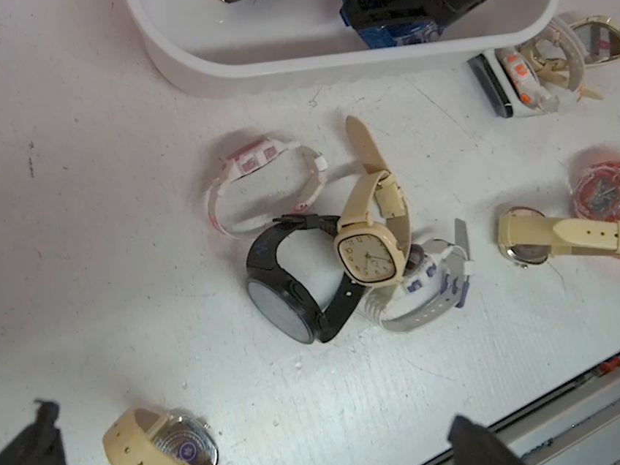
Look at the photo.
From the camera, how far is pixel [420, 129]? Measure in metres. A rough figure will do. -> 0.32 m
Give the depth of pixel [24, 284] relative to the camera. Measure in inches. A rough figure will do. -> 9 in
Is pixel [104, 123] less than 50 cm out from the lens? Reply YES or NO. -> YES
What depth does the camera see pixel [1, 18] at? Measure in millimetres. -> 237 mm
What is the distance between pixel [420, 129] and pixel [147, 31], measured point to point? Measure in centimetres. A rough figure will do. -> 18 cm
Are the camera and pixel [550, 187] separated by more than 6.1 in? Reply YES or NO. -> YES
